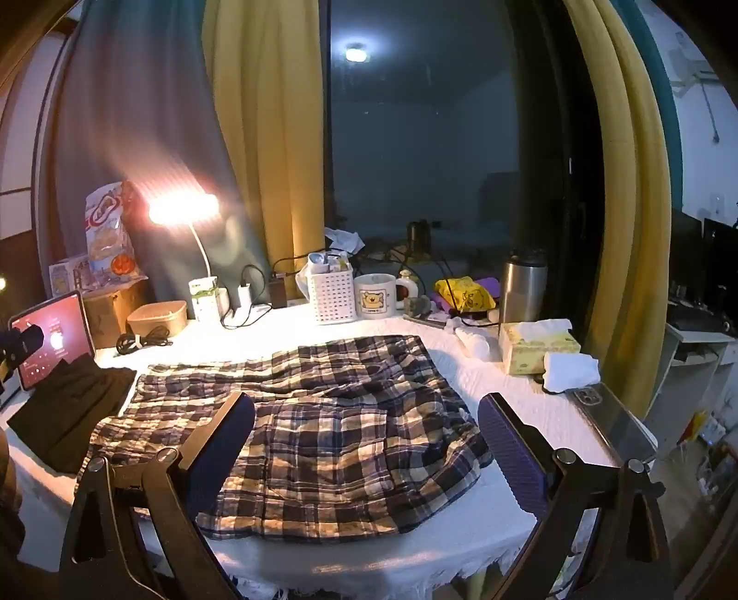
Prompt: Which lies at the greater depth: point column 315, row 452 or point column 122, row 329?
Response: The more distant is point column 122, row 329.

Prompt: What is the distance between point column 122, row 329 and point column 339, row 97, measured point to point? Round it.
Response: About 83cm, straight-line.

Prompt: closer to camera: point column 339, row 97 or point column 425, row 172?
Response: point column 339, row 97

Prompt: Tell me the distance from the viewpoint to point column 385, row 231. Round it.
Response: About 77cm.

Prompt: Which of these two is further from the camera: point column 481, row 392, point column 385, row 81?
Response: I think point column 385, row 81.

Prompt: What distance is there between point column 315, row 452 and point column 385, row 231? Round it.
Response: I'd say 64cm.

